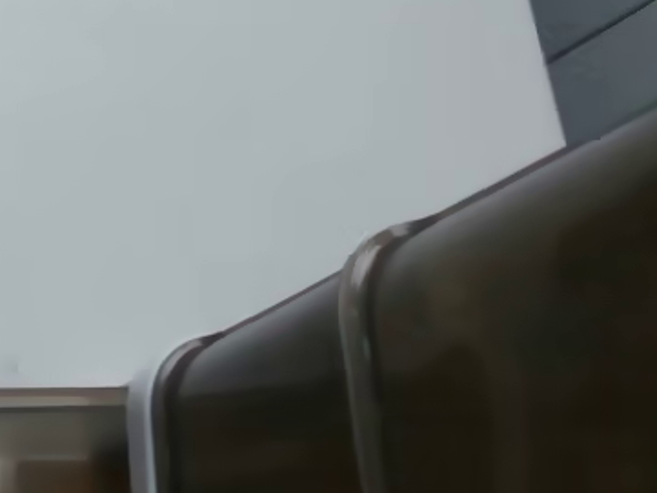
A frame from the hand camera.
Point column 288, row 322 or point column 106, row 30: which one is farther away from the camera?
point column 106, row 30
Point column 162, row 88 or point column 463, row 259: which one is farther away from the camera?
point column 162, row 88
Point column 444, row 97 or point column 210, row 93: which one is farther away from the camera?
point column 444, row 97
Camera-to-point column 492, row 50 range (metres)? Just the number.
0.485
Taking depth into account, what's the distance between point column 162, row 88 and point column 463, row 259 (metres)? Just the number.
0.232
